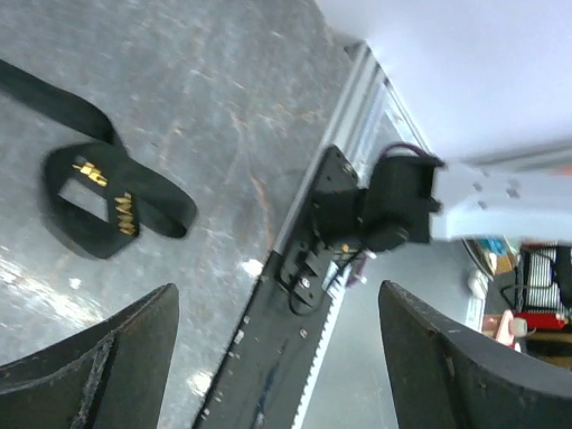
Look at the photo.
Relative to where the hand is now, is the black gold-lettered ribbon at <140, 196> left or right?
Left.

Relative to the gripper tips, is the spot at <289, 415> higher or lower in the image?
Lower.

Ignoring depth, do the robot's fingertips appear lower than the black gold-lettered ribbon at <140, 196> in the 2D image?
Yes.

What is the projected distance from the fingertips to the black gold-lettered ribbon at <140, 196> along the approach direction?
About 0.166 m.

